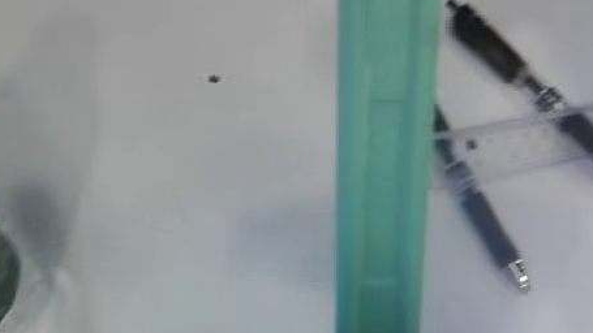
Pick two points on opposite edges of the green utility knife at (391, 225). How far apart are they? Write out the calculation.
Physical size ≈ 1.4 cm
Endpoints: (337, 225), (424, 226)
Size in pixels = √((424 - 337)² + (226 - 225)²) = 87 px
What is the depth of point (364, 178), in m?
0.10
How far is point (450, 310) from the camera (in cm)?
29.6
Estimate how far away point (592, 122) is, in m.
0.34
